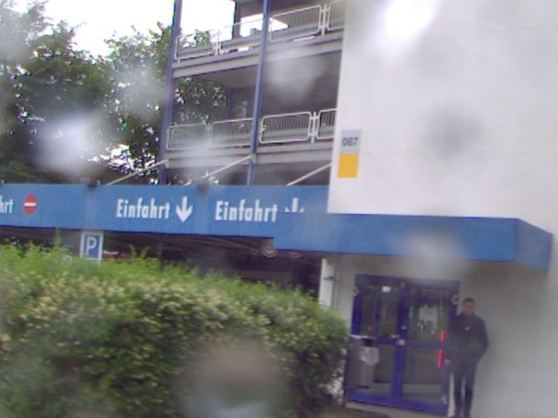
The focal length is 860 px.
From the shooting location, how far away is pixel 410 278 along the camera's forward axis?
46.6ft

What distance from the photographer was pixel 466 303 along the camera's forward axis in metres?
12.9

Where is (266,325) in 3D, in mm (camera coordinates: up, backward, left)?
(-1261, -9648, 133)

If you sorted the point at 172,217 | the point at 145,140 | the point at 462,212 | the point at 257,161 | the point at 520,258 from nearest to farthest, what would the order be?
1. the point at 520,258
2. the point at 462,212
3. the point at 172,217
4. the point at 257,161
5. the point at 145,140

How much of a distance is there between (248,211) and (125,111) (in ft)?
49.4

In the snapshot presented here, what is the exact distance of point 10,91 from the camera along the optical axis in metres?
28.2

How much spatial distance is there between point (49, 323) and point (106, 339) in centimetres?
50

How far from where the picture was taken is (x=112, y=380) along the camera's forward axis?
25.2 feet

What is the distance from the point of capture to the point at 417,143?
14.5 metres

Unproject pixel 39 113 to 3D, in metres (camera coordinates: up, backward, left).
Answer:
(2.67, -27.38, 7.12)

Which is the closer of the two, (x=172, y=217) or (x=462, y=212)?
(x=462, y=212)

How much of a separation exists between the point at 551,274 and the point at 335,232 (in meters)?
3.37

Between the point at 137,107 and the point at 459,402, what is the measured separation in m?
21.0

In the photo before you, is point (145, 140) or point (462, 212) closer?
point (462, 212)

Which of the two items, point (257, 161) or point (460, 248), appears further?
point (257, 161)

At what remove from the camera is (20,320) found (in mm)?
7917

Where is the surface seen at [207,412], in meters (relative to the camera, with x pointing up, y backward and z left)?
(-2.08, -9.10, 0.77)

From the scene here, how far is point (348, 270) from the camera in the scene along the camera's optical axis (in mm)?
14931

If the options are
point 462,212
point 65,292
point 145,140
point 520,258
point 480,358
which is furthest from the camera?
point 145,140

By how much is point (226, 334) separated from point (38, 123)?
21.8 meters

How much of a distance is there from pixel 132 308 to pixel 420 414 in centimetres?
693

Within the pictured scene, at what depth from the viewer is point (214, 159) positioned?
28494 millimetres

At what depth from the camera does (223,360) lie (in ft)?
29.1
